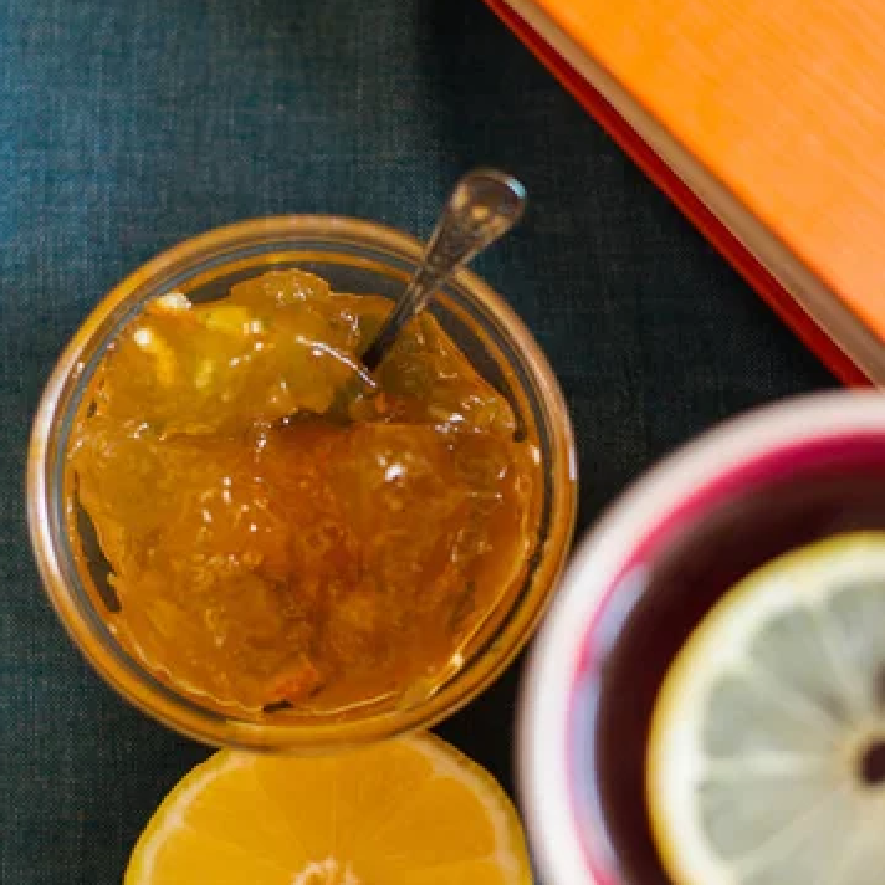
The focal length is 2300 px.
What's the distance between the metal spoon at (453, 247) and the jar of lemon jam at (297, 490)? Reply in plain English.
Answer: Roughly 44 mm in a straight line.
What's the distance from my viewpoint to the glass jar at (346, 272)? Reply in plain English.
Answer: Somewhere near 362 mm.
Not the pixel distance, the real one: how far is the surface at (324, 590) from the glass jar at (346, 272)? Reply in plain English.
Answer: Straight line: 54 mm.
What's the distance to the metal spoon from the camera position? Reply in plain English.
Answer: Somewhere near 326 mm.
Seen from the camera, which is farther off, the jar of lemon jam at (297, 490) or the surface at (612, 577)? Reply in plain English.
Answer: The jar of lemon jam at (297, 490) sits farther back.
